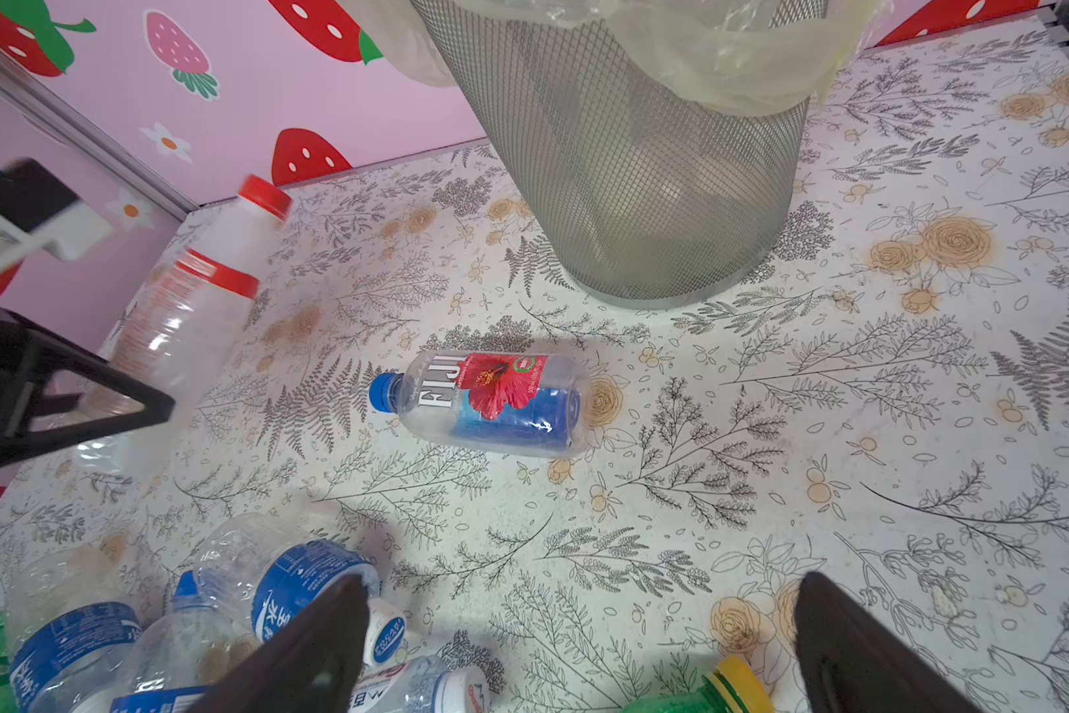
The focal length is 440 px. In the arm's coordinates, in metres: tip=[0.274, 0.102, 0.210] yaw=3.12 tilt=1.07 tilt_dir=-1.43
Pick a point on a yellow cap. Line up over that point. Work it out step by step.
Yellow cap: pixel (745, 694)
Where the gripper would land: (681, 643)
Offset right in the picture ≈ 0.030 m
Offset up in the picture ≈ -0.021 m
Picture right, in the arm's axes = (cos(yaw), sin(yaw)) = (cos(3.12), sin(3.12)) = (-1.000, 0.022)
Picture up, in the arm's axes = (-sin(yaw), cos(yaw)) = (-0.022, -1.000)
Move = offset right · picture right + offset up · picture up = 0.030 · (-1.000, 0.022) + (-0.021) · (-0.022, -1.000) = (-0.030, 0.022) m
Goal = tip + move = (0.274, 0.102) + (-0.030, 0.022) = (0.244, 0.124) m
Distance to move = √((-0.030)² + 0.022²) = 0.037 m
Lined up to begin with (within 0.02 m)? 0.037 ≥ 0.02, so no
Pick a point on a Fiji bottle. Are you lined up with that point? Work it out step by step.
Fiji bottle: pixel (491, 403)
Where the gripper would land: (681, 643)
Offset right in the picture ≈ -0.103 m
Offset up in the picture ≈ 0.125 m
Picture right, in the arm's axes = (cos(yaw), sin(yaw)) = (cos(3.12), sin(3.12)) = (-1.000, 0.022)
Picture up, in the arm's axes = (-sin(yaw), cos(yaw)) = (-0.022, -1.000)
Move = offset right · picture right + offset up · picture up = -0.103 · (-1.000, 0.022) + 0.125 · (-0.022, -1.000) = (0.100, -0.127) m
Goal = tip + move = (0.274, 0.102) + (0.100, -0.127) = (0.374, -0.025) m
Distance to move = √(0.100² + (-0.127)²) = 0.162 m
Lined up (within 0.02 m)? 0.162 ≥ 0.02, so no
